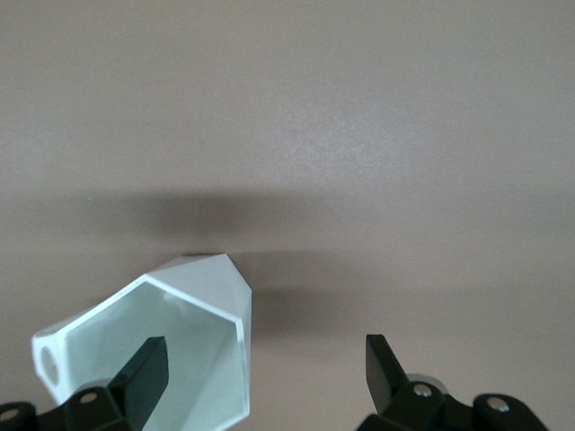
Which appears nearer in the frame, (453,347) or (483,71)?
(483,71)

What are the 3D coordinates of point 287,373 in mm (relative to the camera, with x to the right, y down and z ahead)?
(-1, 116, 256)

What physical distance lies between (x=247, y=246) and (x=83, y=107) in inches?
5.72

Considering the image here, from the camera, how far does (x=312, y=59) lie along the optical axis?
230mm

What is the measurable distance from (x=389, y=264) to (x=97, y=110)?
227 millimetres

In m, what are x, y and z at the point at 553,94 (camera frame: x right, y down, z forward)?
(0.180, -0.083, 0.234)

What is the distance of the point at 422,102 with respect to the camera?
0.767 ft

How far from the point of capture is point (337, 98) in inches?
9.17

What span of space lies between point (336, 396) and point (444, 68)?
24.6 cm

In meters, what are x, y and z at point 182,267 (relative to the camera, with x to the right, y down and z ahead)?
(-0.063, 0.030, 0.205)

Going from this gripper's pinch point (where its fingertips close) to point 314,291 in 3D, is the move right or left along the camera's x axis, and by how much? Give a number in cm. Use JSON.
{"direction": "right", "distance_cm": 2.9}

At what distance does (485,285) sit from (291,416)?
17.3cm

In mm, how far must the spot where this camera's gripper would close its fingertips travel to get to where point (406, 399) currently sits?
77

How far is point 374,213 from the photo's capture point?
0.24 meters

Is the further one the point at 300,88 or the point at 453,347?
the point at 453,347

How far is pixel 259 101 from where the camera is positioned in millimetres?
233

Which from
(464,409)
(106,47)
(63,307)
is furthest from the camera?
(63,307)

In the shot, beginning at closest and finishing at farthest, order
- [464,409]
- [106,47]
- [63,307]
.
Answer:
[464,409] < [106,47] < [63,307]

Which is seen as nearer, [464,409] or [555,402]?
[464,409]

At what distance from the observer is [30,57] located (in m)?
0.23

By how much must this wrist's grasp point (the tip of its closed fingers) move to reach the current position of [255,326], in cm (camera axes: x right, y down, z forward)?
(-1.4, 2.0, 8.8)

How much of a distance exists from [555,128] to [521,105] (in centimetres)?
2.9

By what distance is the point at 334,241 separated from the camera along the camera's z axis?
0.803ft

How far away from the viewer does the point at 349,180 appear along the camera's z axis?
0.24 m

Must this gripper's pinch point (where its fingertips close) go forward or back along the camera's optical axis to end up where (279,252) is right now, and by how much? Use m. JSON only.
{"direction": "forward", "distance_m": 0.082}

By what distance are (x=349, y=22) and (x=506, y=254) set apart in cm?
19.5

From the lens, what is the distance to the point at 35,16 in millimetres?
224
